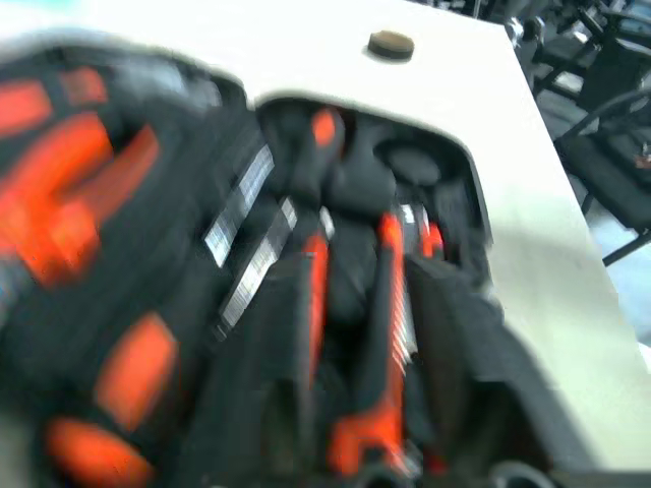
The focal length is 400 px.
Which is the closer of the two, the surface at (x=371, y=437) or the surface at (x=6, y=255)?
the surface at (x=371, y=437)

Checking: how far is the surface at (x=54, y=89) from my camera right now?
around 20 centimeters

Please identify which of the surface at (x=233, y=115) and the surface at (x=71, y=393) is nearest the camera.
the surface at (x=71, y=393)

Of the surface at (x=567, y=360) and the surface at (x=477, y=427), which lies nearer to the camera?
the surface at (x=477, y=427)

